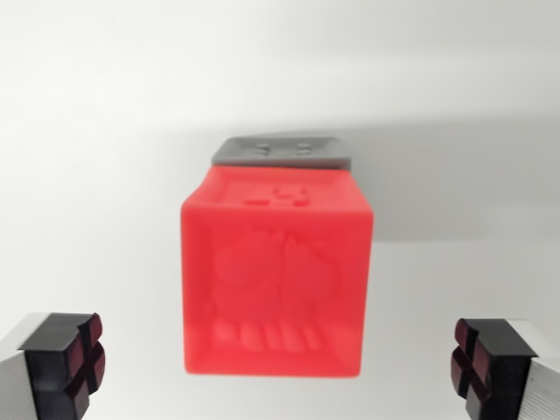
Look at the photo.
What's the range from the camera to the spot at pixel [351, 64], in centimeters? 20.7 centimeters
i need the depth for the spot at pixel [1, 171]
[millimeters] 222 millimeters
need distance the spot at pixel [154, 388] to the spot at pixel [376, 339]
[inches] 5.2 inches
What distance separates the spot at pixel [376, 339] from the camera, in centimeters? 25.0 centimeters
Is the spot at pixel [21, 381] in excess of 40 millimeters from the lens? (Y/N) Y
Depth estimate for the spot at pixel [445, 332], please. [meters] 0.248 meters
